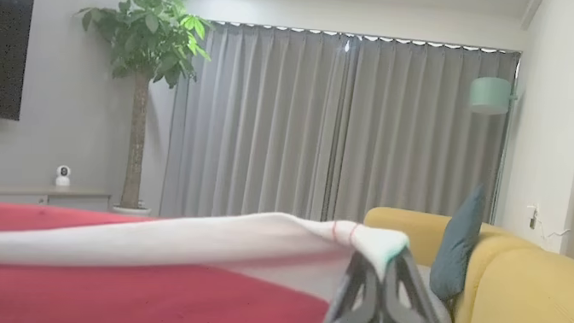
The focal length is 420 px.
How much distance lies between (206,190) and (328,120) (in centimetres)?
130.4

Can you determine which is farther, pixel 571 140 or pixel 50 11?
pixel 50 11

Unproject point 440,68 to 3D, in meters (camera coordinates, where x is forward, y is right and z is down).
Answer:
(3.548, 1.302, -0.801)

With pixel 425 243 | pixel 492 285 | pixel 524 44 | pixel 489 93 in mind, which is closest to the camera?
pixel 492 285

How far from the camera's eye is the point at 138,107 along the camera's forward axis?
3617 mm

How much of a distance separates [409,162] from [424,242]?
1.137 m

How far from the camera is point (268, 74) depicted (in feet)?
13.229

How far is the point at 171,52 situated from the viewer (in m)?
3.449

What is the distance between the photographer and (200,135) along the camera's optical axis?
4194 millimetres

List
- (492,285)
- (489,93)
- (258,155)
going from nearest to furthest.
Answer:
1. (492,285)
2. (489,93)
3. (258,155)

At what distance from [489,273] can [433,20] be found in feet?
9.513

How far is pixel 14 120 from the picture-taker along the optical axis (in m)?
2.786

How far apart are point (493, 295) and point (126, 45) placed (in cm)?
308.8

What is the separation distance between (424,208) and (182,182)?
2.244m

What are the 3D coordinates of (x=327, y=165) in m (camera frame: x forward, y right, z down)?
(3.755, 0.360, 0.032)

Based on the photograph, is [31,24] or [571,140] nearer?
[571,140]

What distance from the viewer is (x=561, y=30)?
204.7 cm

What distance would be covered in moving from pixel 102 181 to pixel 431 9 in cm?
293.8

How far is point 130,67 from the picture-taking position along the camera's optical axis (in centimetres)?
347.2

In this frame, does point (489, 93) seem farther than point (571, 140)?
Yes

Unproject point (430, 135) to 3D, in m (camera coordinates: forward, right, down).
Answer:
(3.512, 1.216, -0.236)

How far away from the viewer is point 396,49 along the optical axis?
12.123 feet

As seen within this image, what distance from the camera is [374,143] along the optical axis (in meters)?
3.664
